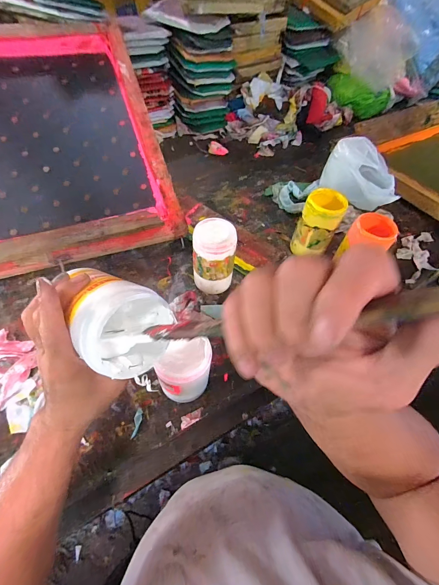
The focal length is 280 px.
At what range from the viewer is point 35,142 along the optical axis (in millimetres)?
779

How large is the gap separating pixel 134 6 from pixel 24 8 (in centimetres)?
77.9

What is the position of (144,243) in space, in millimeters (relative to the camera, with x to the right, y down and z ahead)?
(-200, -128, 746)

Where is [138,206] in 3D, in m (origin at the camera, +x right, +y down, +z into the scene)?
(-0.229, -0.238, 0.797)

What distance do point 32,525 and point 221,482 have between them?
0.789ft

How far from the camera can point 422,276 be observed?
2.601 feet

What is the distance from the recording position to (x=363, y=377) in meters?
0.153

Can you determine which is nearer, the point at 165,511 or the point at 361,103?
the point at 165,511

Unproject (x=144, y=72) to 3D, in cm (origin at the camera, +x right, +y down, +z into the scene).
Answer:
(-25.7, -74.6, 99.0)

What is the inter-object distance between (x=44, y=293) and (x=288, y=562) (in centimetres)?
33.7

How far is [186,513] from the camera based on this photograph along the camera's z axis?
357 mm

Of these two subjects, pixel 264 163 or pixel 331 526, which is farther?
pixel 264 163

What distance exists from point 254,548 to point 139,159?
0.892 meters

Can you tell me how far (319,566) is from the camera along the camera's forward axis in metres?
0.249

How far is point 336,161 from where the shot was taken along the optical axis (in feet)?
2.879

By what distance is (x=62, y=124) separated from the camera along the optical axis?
810 millimetres

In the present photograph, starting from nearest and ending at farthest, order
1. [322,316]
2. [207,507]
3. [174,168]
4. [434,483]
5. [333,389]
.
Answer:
[322,316] < [333,389] < [434,483] < [207,507] < [174,168]

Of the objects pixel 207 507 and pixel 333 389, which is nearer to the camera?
pixel 333 389

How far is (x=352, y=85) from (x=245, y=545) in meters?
1.595

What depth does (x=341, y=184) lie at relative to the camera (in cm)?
89.2

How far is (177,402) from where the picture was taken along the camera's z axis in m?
0.540

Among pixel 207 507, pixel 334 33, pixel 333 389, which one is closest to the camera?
pixel 333 389

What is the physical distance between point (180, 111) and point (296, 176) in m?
0.512
